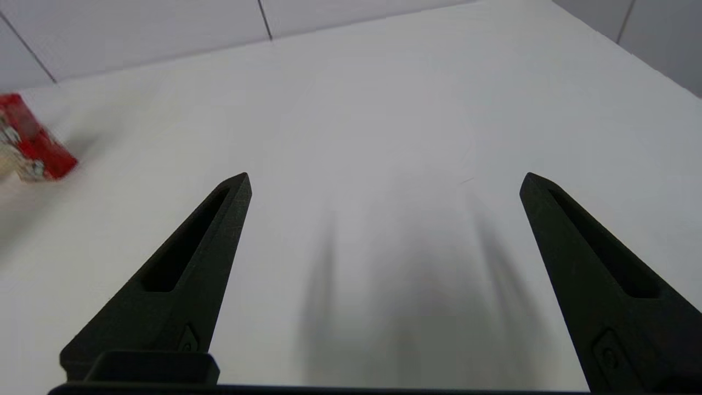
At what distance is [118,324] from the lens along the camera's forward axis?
73 millimetres

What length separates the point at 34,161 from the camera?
39.0cm

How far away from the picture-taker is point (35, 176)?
0.396 meters

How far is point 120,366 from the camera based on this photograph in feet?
0.202
